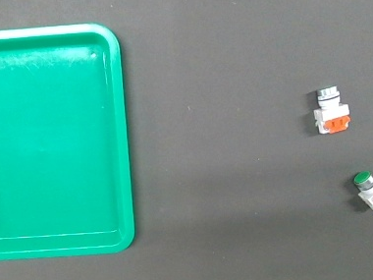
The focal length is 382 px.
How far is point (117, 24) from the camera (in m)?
0.524
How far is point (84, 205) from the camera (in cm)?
59.7
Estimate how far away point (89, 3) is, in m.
0.517
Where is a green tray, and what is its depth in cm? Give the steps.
Location: (31, 141)
Edge pixels: (22, 29), (39, 258)
Apparent size = √((39 − 22)² + (258 − 29)²) = 230 px
Real size ≈ 33.3 cm
Distance from the camera = focal length × real size ÷ apparent size = 382 × 33.3 ÷ 230 = 55.3 cm
